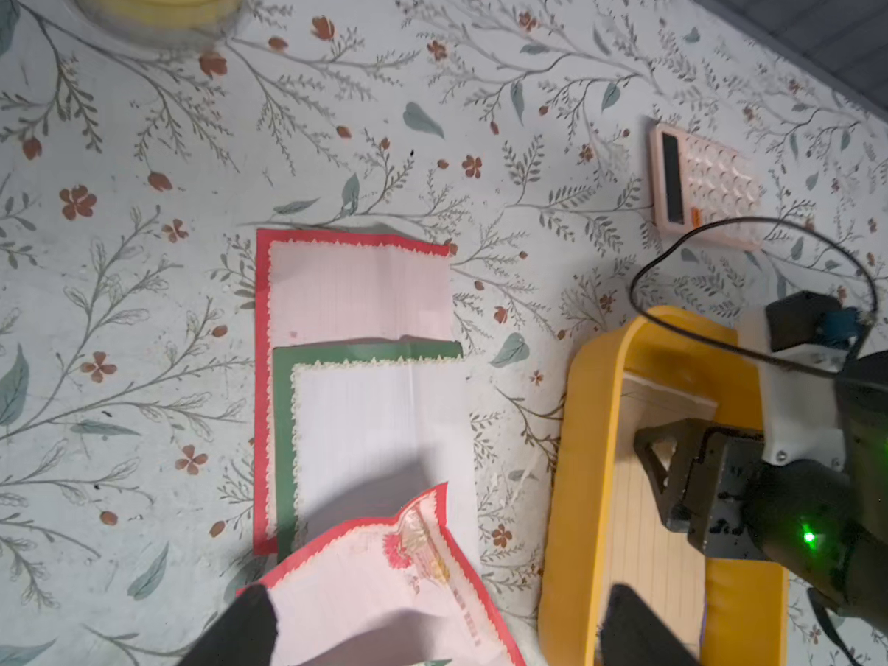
The stationery paper at x=370, y=404 appears at a camera distance of 29.1 cm.
Centering the claw on the yellow storage box at x=743, y=636 means moving it 20.8 cm right and 23.7 cm down.
Along the gripper's pointing direction, the yellow storage box at x=743, y=636 lies ahead of the fingertips by 14.8 cm.
